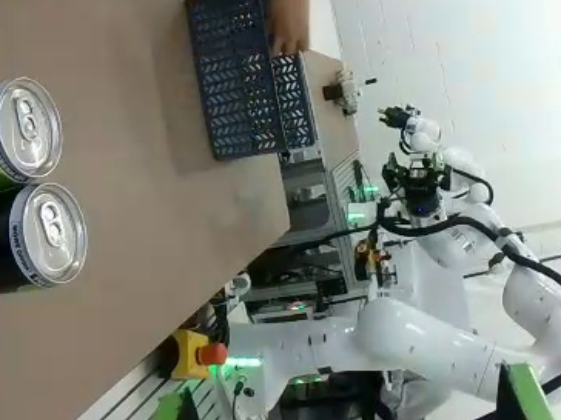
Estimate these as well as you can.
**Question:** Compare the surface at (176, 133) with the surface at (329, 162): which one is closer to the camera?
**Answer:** the surface at (176, 133)

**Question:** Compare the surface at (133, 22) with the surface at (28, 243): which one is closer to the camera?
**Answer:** the surface at (28, 243)

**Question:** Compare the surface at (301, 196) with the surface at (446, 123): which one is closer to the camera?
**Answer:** the surface at (301, 196)

